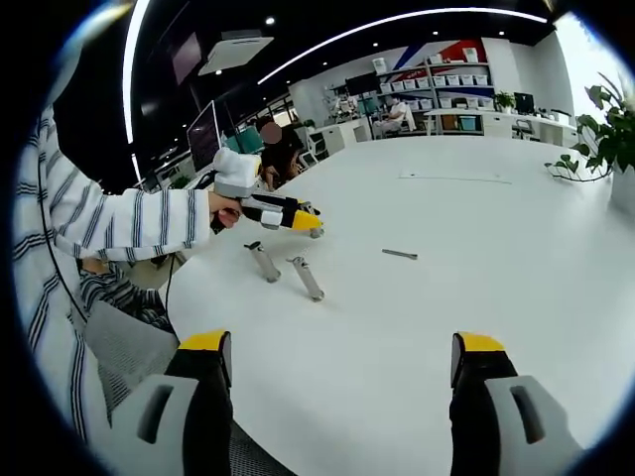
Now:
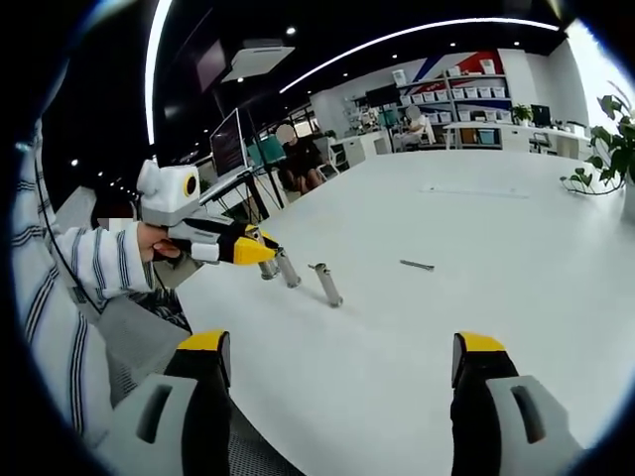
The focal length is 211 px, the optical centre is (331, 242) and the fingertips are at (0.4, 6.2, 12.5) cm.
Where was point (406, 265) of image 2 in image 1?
[389, 254]
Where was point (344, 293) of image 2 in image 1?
[324, 287]
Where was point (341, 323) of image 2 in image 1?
[326, 319]
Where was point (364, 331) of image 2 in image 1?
[349, 327]
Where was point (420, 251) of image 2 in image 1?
[402, 239]
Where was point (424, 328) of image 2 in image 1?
[410, 322]
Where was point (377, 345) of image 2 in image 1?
[363, 341]
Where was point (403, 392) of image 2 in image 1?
[395, 390]
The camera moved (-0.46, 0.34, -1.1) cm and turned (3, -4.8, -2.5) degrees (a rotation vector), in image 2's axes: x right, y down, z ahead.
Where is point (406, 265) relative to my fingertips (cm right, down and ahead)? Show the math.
In image 1: (389, 254)
Lens distortion: small
Corrected for the turn = (389, 254) rotated by (-3, 4.8, 2.5) degrees = (408, 269)
Parallax in y = 269 - 265 = 4 px, too small to triangulate
Depth ≈ 28.6 cm
Right of the camera ≈ 10.7 cm
Down from the camera ≈ 3.2 cm
From the fingertips = (right, down, depth) - fingertips = (10.7, 3.2, 28.6) - (0.4, 6.2, 12.5) = (10.3, -3.0, 16.1) cm
Between the fingers? no
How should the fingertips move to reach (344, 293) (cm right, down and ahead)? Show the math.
In image 1: (324, 287)
Lens distortion: small
Corrected for the turn = (324, 287) rotated by (-3, 4.8, 2.5) degrees = (339, 299)
Parallax in y = 299 - 293 = 6 px, too small to triangulate
Depth ≈ 27.9 cm
Right of the camera = (x - centre x) · depth / focal length = (344 - 331) · 27.9 / 211 = 1.7 cm
Down from the camera = (y - centre y) · depth / focal length = (293 - 242) · 27.9 / 211 = 6.7 cm
From the fingertips = (right, down, depth) - fingertips = (1.7, 6.7, 27.9) - (0.4, 6.2, 12.5) = (1.3, 0.5, 15.4) cm
Between the fingers? no
